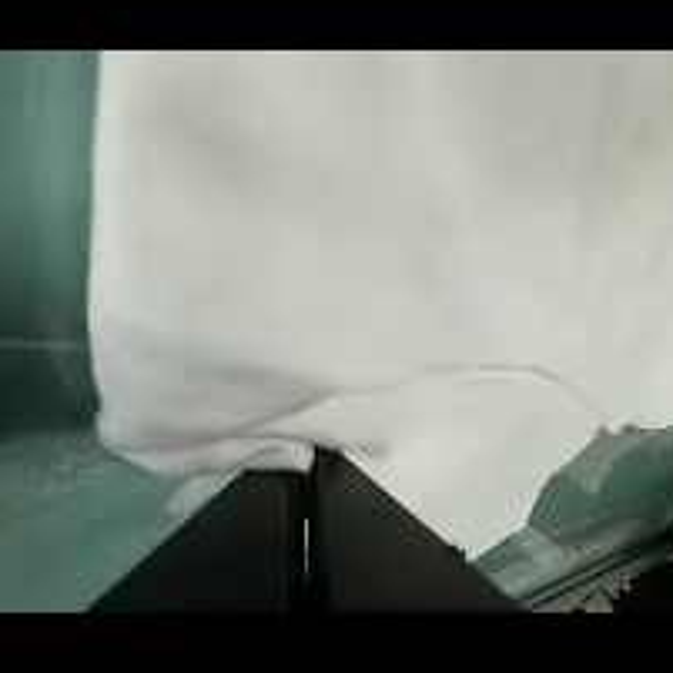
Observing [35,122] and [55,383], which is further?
[55,383]

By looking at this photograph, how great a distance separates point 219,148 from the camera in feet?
0.39

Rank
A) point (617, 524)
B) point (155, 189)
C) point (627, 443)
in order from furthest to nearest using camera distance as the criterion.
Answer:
point (617, 524)
point (627, 443)
point (155, 189)

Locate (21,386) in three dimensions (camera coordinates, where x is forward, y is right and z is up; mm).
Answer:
(125, -49, -8)

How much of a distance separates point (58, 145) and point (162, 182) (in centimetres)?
1.7

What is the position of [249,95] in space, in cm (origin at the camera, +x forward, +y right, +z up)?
(11.6, -1.3, 3.5)

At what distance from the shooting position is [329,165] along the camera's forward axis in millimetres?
136

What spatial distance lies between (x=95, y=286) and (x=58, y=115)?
0.094 feet

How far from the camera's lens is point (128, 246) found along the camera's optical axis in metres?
0.12

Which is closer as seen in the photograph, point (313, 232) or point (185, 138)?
point (185, 138)

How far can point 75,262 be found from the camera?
11.6 centimetres

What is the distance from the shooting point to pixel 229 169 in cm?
12.3

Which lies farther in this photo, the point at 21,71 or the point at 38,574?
the point at 38,574

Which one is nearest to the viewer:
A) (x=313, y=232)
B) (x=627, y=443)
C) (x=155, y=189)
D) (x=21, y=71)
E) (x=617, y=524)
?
(x=21, y=71)

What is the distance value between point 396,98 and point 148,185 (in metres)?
0.04

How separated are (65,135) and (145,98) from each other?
0.038 ft

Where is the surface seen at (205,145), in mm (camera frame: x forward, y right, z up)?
(118, -19, 28)

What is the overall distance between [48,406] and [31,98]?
0.05m

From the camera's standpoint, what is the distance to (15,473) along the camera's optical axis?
13.7cm

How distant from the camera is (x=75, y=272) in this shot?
11.8cm

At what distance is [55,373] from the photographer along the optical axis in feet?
0.42

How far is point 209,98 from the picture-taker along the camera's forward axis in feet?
0.37
